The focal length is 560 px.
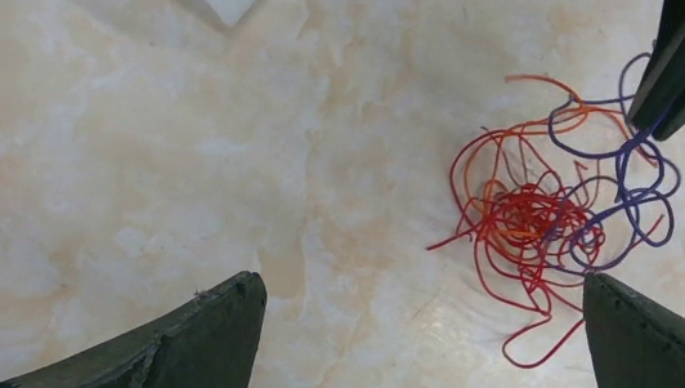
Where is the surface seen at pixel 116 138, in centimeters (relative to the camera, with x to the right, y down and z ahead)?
(-12.0, -2.9, 32.0)

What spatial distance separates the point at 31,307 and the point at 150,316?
0.191 ft

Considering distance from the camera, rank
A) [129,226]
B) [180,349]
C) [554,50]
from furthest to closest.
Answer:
[554,50], [129,226], [180,349]

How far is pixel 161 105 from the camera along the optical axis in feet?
1.061

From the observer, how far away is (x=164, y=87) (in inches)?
12.79

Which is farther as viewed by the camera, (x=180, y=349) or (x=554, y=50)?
(x=554, y=50)

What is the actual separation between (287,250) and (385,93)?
0.107 meters

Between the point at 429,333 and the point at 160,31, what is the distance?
0.226 m

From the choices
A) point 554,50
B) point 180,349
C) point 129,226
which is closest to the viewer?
point 180,349

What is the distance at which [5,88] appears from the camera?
32.2 cm

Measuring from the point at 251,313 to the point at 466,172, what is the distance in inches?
8.31

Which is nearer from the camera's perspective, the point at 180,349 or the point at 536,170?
the point at 180,349

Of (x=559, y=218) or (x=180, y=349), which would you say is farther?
(x=559, y=218)

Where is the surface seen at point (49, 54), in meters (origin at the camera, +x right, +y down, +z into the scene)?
(-0.155, -0.074, 0.325)

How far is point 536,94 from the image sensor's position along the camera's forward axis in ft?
1.092

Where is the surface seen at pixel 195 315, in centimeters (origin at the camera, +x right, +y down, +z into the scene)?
(-2.9, 2.4, 11.6)

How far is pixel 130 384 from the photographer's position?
0.087 metres

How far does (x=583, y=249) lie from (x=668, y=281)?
0.062 m

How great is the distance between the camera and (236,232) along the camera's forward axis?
1.037ft

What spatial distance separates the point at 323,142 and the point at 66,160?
0.136 m

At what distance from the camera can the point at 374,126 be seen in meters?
0.326

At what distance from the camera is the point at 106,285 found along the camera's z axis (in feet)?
1.018

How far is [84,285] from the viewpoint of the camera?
31.0 centimetres
